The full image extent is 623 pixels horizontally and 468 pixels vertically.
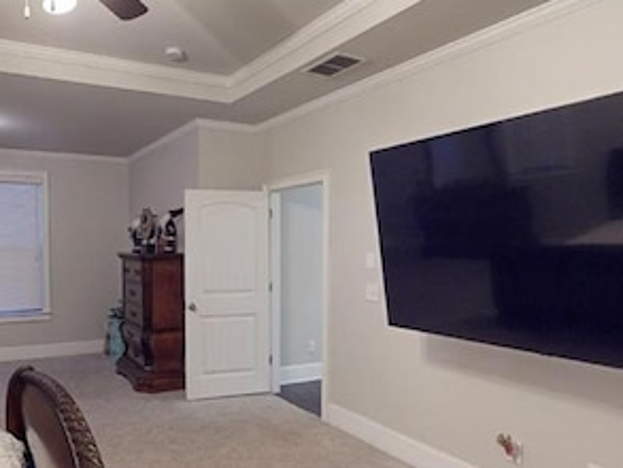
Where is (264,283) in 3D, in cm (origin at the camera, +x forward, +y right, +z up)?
(486, -47, -47)

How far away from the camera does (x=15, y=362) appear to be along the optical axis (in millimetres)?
5528

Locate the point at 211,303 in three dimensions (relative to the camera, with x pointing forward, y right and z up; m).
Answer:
(4.60, -0.92, -0.63)

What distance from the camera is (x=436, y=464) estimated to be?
3.26 meters

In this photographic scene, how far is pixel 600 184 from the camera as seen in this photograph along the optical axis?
2299mm

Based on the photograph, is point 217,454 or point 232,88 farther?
point 232,88

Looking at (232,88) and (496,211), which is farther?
(232,88)

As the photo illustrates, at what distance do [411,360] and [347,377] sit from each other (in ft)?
2.24

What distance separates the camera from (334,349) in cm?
411

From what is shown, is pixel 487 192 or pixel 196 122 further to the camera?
pixel 196 122

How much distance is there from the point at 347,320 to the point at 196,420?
4.66 ft

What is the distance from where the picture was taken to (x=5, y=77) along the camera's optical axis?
10.5 feet

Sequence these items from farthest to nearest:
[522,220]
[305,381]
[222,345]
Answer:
[305,381] → [222,345] → [522,220]

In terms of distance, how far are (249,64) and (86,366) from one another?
3.77 meters

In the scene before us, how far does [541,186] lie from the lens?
2.50 meters

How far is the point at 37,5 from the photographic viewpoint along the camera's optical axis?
267 centimetres

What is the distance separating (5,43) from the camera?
3045 millimetres

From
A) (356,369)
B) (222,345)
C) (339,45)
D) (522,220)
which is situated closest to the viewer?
(522,220)

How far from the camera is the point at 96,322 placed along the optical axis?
627cm

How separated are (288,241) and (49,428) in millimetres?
3999

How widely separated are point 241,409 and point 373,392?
1.21 m

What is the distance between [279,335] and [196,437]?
5.45ft

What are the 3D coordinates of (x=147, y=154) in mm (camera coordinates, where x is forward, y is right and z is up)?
(5892, -1931, 921)
